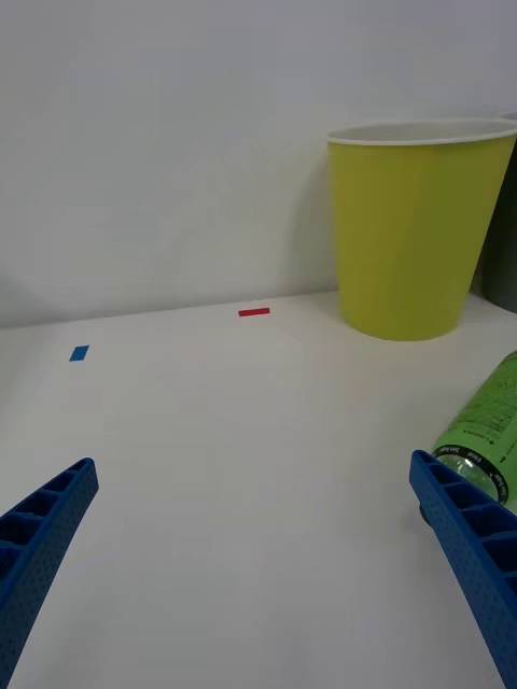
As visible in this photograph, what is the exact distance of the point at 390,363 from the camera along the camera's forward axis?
0.486 meters

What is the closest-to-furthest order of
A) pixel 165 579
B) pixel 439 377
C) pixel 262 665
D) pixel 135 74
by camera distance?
pixel 262 665
pixel 165 579
pixel 439 377
pixel 135 74

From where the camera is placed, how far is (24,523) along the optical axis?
10.7 centimetres

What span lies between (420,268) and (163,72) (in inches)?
15.10

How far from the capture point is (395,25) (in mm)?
501

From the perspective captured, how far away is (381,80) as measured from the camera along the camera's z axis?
52.8cm

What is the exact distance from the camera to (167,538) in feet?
1.012

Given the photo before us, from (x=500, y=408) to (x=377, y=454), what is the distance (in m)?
0.104

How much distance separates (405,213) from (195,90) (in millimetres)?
302

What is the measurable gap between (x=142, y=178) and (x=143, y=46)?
0.482ft

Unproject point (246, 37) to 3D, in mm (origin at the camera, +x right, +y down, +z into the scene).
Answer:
(-13, -365, 494)

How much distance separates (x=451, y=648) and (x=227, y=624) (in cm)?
12.8

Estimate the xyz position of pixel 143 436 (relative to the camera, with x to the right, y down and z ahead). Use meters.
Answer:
(-0.109, 0.087, 0.408)

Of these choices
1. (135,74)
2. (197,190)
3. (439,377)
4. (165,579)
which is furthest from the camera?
(197,190)

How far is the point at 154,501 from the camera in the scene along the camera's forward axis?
0.339m

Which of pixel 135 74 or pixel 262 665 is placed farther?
pixel 135 74

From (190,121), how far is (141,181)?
0.100m

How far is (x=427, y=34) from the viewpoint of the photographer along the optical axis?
1.667 feet

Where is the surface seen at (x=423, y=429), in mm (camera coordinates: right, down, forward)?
(153, 76, 387)

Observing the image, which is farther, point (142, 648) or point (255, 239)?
point (255, 239)

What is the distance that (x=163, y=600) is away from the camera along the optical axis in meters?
0.271

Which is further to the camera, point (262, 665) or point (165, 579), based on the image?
point (165, 579)

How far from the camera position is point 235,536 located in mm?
306
